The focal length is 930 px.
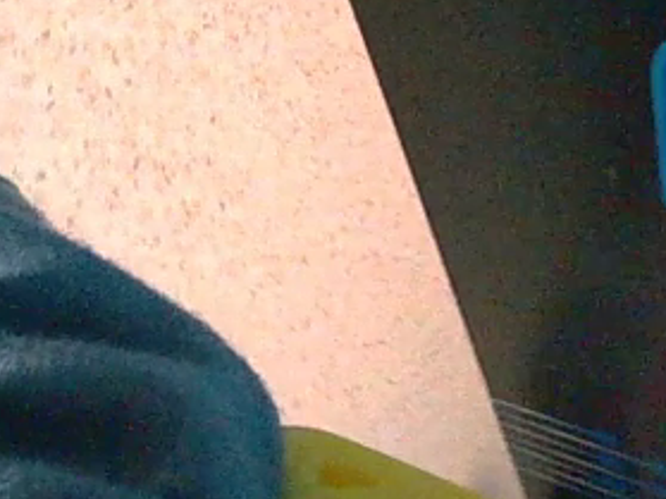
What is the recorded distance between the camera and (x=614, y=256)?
0.513 metres

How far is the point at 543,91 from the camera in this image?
1.428 ft

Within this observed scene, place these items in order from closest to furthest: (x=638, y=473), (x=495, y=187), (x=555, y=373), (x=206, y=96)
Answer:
(x=206, y=96) < (x=495, y=187) < (x=555, y=373) < (x=638, y=473)

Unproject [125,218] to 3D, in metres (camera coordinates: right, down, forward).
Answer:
(-0.081, -0.012, 0.356)

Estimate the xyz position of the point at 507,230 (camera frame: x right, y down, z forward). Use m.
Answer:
(0.098, -0.012, 0.541)

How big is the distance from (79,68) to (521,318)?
0.377 metres

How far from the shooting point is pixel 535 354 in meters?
0.643

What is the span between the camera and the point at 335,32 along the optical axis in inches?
17.41

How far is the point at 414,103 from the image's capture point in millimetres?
487

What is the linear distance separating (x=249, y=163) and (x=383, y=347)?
190 mm

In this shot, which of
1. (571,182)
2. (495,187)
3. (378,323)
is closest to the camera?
(571,182)

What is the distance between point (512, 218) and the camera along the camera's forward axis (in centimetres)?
53.1

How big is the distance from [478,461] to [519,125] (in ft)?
1.175

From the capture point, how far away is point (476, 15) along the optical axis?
41.5cm

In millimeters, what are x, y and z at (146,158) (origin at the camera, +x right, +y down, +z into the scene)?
(-73, -35, 358)

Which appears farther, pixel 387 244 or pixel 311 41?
pixel 387 244

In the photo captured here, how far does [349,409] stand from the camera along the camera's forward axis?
548 millimetres

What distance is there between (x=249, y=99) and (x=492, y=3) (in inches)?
4.51

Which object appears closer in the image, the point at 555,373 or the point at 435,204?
the point at 435,204

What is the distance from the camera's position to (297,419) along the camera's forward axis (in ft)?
1.650

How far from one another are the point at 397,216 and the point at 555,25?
0.172 m

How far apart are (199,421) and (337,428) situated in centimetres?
46.3
